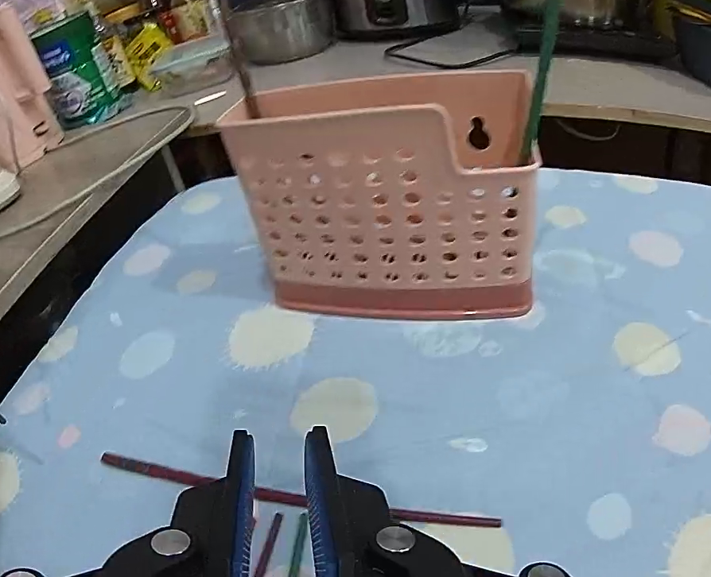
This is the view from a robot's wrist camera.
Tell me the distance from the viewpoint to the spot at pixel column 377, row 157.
about 0.264 metres

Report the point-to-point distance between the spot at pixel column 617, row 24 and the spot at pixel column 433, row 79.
about 0.568 metres

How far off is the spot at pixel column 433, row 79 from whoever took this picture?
about 0.285 metres

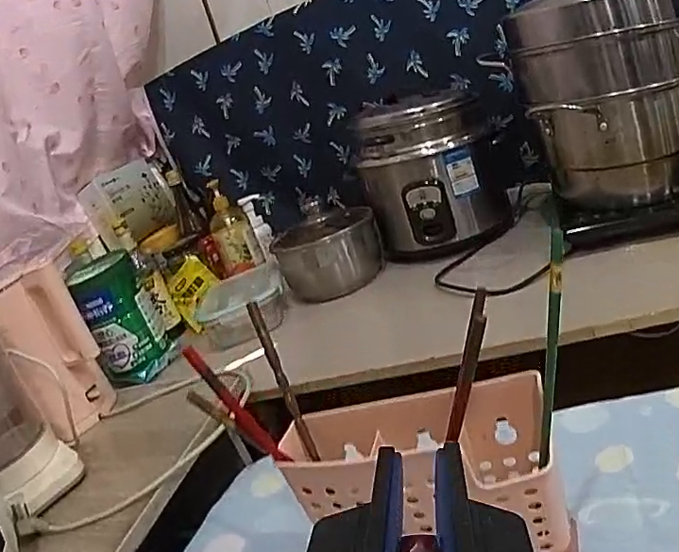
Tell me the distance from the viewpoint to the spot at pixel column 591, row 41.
about 0.677 metres

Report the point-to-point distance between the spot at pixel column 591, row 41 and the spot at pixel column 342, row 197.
about 0.733 metres

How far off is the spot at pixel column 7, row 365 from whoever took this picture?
about 0.662 metres

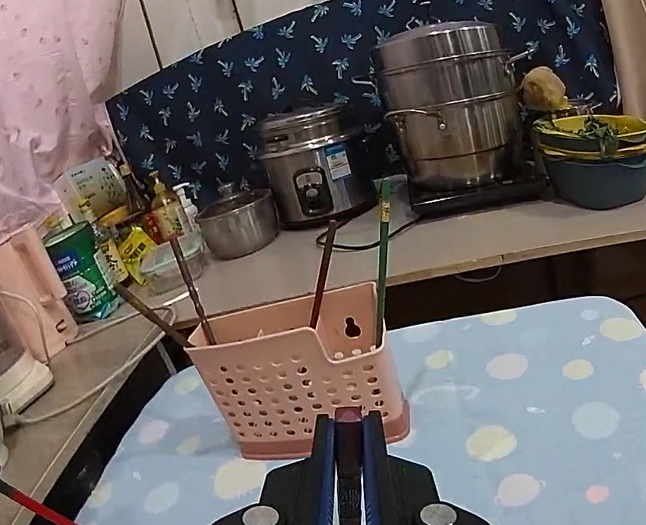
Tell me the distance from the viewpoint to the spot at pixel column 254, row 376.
about 0.403 metres

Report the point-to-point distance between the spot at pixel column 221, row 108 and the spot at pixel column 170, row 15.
about 0.388 metres

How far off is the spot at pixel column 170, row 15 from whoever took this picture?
about 1.212 metres

